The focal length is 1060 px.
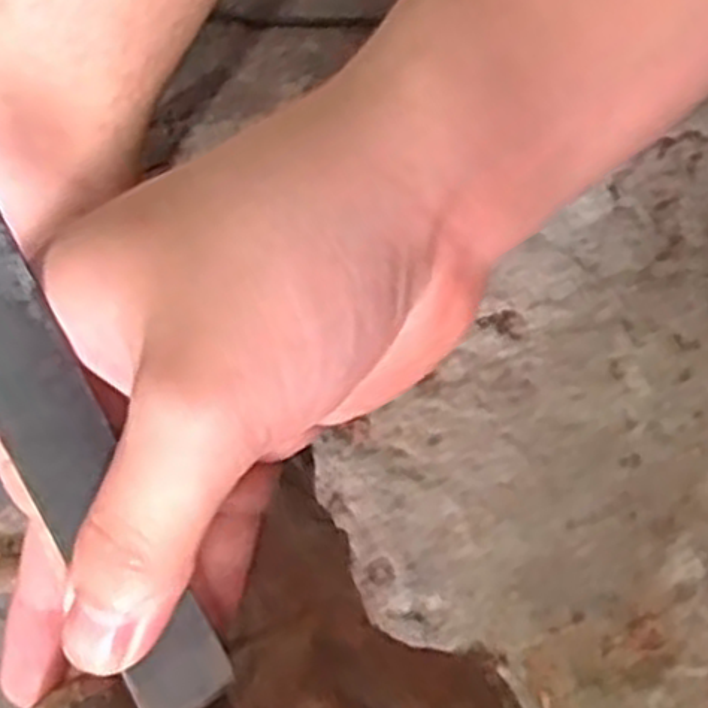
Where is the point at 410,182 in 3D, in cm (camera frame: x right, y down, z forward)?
(1.0, -3.1, 19.1)

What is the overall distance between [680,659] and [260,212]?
39.5cm

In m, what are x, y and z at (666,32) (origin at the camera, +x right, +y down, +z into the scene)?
(0.066, -0.068, 0.224)

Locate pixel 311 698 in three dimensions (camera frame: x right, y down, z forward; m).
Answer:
(-0.010, 0.078, 0.242)

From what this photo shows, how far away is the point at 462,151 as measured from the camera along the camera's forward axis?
19.7 centimetres

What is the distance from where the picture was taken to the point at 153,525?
0.613 ft

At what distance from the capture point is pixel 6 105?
397 millimetres

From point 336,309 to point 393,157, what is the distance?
3.0 centimetres

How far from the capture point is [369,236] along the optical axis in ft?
0.610

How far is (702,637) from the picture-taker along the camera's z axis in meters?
0.505

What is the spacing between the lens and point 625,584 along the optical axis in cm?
50.8

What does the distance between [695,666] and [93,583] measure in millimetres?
381

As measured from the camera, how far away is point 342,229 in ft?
0.604

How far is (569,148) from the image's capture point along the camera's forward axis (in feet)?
0.721

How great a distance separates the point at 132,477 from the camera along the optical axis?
18.4 cm
